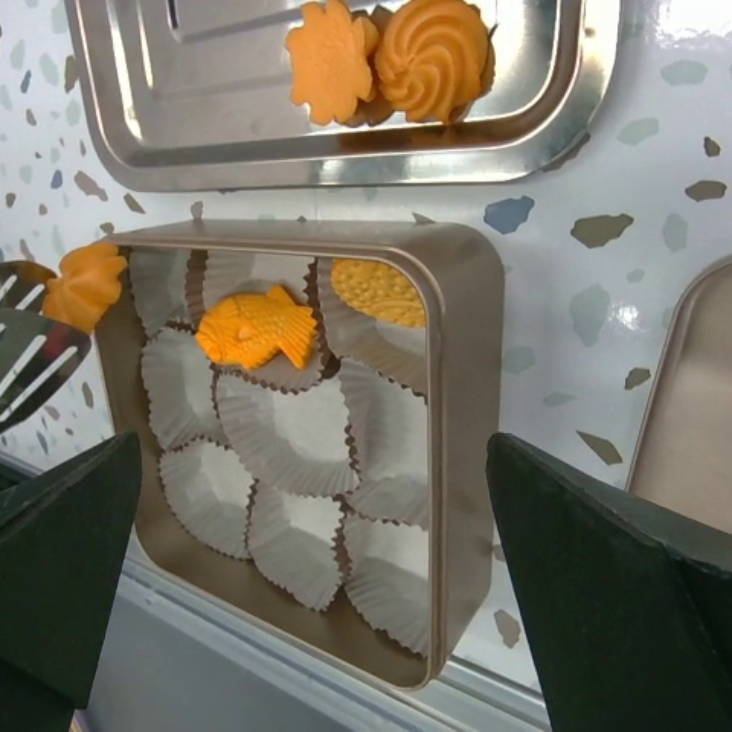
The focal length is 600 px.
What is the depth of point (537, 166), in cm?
19.7
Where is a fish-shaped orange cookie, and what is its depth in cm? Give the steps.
Pixel: (250, 327)
Edge pixels: (255, 294), (258, 367)
Apparent span = √((258 − 255)² + (367 − 294)²) = 73 px
Physical span ≈ 3.4 cm
Distance from the camera = focal length × physical span ÷ apparent span = 600 × 3.4 ÷ 73 = 27.9 cm
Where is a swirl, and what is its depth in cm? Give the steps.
Pixel: (430, 60)
Edge pixels: (375, 61), (485, 61)
Apparent span = 485 − 375 = 110 px
Physical span ≈ 3.8 cm
Distance from the camera = focal length × physical span ÷ apparent span = 600 × 3.8 ÷ 110 = 20.7 cm
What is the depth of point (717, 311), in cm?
18.7
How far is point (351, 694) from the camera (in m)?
0.360
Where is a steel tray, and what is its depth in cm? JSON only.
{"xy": [186, 77], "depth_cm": 28.3}
